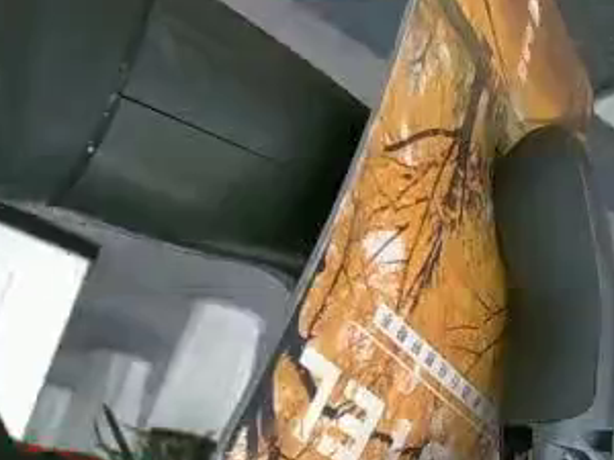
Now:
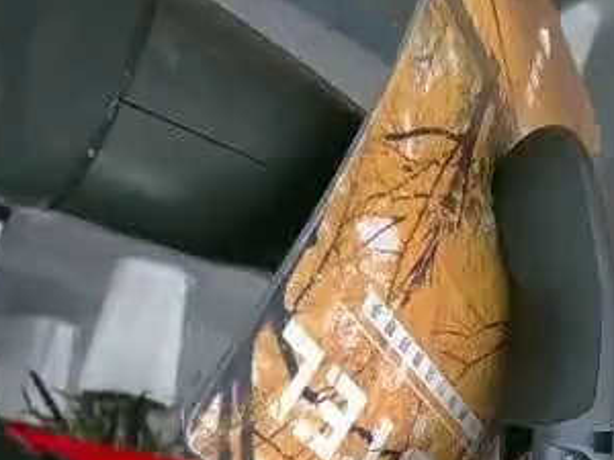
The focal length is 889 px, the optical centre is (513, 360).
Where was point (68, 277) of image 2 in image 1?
[147, 318]
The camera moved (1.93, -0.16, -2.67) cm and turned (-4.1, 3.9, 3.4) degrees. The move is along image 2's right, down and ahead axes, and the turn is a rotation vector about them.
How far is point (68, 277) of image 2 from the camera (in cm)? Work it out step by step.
Match in image 1: (147, 318)
Lens distortion: small
Without the rotation = (147, 318) rotated by (4.1, -3.9, -3.4) degrees = (68, 276)
Parallax in y = 276 - 277 = -1 px, too small to triangulate
Depth by eye ≈ 301.1 cm
